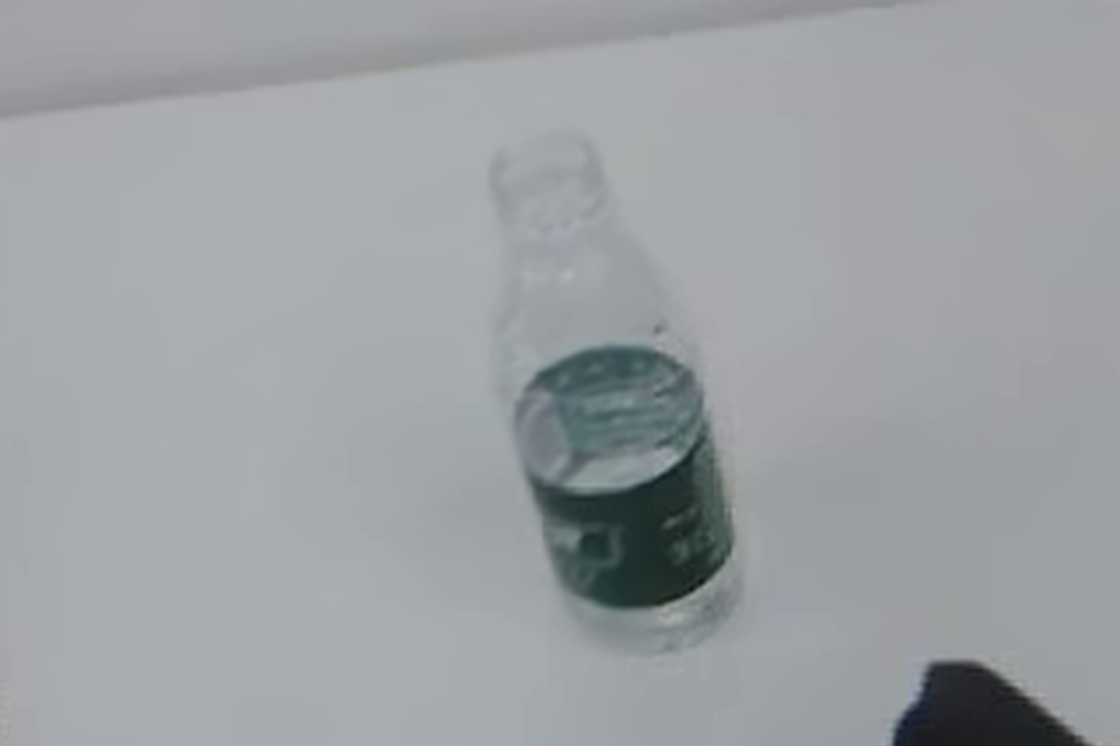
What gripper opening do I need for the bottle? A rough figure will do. 5 centimetres
